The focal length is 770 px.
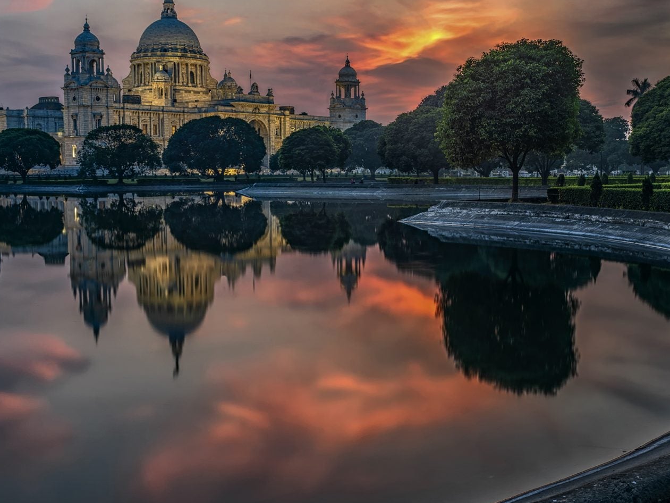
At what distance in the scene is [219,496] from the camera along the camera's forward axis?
8908mm

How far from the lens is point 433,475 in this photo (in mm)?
9450

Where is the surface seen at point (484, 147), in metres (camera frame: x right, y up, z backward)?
(9.39, 6.50, -47.81)

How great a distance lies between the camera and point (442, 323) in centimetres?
1875

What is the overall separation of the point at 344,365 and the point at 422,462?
509 cm

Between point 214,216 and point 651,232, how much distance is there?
31.7 metres

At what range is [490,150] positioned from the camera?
47859 millimetres

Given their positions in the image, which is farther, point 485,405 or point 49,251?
point 49,251

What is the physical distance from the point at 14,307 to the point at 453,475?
15404 mm

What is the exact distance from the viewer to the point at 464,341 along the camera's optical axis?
55.0 feet

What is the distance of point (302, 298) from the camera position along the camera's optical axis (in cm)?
2241

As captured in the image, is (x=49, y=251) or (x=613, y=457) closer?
(x=613, y=457)

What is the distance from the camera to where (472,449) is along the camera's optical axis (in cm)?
1031

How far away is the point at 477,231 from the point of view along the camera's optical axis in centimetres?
4278

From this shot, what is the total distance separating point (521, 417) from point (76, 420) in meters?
6.73

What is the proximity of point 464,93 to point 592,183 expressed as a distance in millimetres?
10180

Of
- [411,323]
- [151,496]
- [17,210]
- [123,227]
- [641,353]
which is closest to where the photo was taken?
[151,496]

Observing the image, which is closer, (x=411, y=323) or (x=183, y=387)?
(x=183, y=387)

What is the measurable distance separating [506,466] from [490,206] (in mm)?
36281

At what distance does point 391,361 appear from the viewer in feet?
49.6

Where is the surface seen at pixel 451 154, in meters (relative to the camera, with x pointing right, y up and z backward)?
(7.56, 6.22, -49.35)

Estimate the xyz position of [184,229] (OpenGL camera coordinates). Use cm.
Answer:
(-867, 126, -4430)

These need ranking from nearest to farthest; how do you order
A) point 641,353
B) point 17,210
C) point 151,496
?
point 151,496, point 641,353, point 17,210
